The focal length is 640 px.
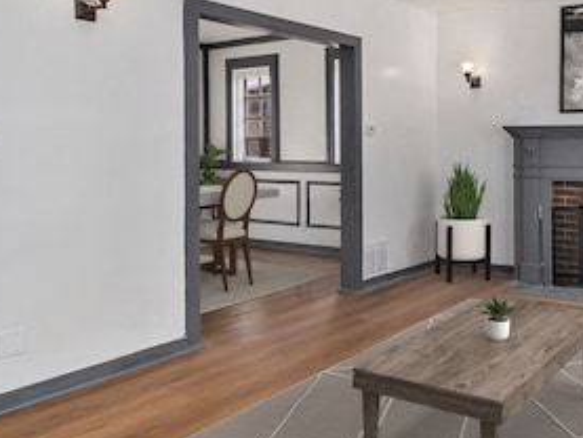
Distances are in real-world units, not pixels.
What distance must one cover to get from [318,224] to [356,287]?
2002 mm

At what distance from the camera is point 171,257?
386 cm

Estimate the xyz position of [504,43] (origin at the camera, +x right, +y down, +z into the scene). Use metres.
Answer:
(1.91, -1.58, 5.45)

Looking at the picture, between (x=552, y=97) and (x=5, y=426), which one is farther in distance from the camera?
(x=552, y=97)

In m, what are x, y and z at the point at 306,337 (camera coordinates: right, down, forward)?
(0.12, 0.72, 4.11)

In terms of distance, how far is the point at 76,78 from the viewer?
11.0 ft

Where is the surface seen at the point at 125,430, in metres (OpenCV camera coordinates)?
(-0.66, 0.87, 2.95)

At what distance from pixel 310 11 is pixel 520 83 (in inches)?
82.0

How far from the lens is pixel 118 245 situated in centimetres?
360

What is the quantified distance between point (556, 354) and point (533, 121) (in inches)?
139

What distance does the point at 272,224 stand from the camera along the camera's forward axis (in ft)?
25.1

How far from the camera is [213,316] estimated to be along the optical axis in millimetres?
4728

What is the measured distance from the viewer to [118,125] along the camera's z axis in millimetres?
3542

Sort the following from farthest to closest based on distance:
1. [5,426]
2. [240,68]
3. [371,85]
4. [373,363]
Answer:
1. [240,68]
2. [371,85]
3. [5,426]
4. [373,363]

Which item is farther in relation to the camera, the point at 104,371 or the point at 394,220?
the point at 394,220

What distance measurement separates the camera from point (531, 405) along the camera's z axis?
9.27ft

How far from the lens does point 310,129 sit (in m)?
7.09

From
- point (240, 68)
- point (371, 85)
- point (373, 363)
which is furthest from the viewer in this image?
point (240, 68)

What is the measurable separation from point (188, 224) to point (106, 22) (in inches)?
47.0

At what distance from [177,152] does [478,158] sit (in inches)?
120

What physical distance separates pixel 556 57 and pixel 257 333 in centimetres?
335

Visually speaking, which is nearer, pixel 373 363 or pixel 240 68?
pixel 373 363

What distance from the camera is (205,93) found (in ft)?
26.9
